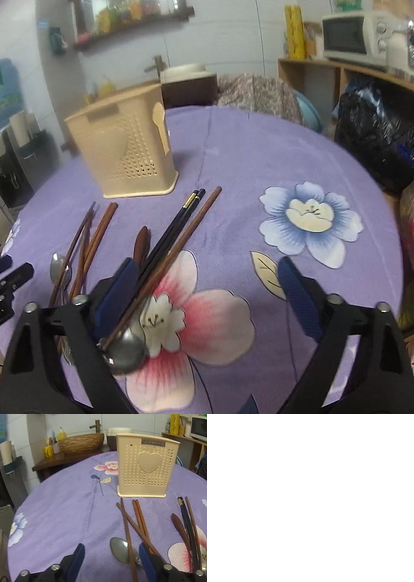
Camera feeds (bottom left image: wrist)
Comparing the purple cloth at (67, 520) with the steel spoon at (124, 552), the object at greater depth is the purple cloth.
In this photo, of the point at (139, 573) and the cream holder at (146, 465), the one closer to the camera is the point at (139, 573).
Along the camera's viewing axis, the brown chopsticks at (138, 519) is 8.5 inches out.
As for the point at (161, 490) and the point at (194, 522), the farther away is the point at (161, 490).
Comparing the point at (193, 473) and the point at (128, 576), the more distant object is the point at (193, 473).
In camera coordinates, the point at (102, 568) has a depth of 5.6 inches.
